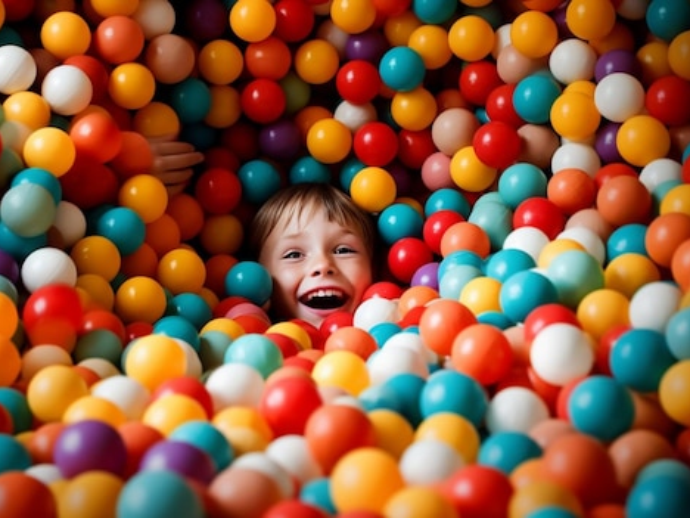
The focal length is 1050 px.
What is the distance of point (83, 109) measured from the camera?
2046mm

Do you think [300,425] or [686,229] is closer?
[300,425]

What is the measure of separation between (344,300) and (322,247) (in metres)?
0.13

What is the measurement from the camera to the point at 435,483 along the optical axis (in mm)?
1281

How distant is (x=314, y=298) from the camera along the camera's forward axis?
7.69 feet

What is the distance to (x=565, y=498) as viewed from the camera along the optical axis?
1195 mm

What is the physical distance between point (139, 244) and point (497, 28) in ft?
3.07

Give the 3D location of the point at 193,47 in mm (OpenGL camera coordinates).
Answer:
(-336, 469, -2315)

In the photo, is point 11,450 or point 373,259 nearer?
point 11,450

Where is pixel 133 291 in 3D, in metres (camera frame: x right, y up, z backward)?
(-0.40, -0.06, -1.98)

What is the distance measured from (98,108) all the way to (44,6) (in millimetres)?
267

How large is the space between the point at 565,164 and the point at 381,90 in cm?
49

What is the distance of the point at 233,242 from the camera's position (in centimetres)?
242

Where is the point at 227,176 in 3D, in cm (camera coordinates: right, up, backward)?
(-27, 19, -237)

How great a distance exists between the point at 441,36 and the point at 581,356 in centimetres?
102

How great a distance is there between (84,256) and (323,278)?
1.86 feet

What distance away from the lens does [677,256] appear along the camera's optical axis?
5.48 feet

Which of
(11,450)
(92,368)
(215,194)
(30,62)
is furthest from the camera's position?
(215,194)

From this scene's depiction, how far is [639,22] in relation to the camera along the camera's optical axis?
2224 mm

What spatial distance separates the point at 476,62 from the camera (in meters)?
2.34

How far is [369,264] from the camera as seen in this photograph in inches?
93.7

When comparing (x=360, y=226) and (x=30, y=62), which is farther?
(x=360, y=226)

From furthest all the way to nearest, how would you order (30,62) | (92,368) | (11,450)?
(30,62)
(92,368)
(11,450)
